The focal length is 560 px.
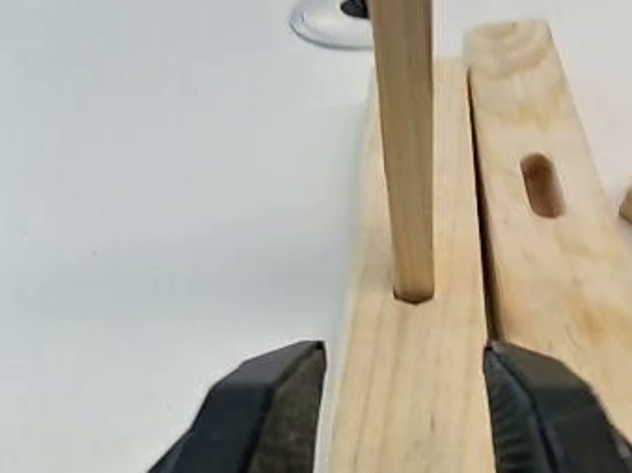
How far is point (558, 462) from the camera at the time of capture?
57mm

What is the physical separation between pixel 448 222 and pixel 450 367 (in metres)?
0.052

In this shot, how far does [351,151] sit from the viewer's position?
22.0cm

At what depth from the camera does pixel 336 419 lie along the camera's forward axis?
0.121 m

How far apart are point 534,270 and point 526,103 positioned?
8.0cm

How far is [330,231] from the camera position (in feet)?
0.623

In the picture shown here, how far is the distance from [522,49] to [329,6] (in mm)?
115

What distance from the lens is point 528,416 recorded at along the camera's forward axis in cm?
6.5

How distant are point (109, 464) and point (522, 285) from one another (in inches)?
4.39

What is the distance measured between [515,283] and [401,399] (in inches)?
1.80

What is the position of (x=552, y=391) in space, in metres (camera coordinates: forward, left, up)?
(0.068, -0.030, -0.020)

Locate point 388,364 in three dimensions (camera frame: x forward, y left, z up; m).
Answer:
(0.127, -0.017, -0.030)

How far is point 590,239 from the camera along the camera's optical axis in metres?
0.150

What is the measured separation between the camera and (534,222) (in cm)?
15.7

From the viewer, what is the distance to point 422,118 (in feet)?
0.343

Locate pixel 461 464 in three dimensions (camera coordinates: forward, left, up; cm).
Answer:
(11.0, -3.0, -4.7)

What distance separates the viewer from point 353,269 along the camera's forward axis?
15.0 cm
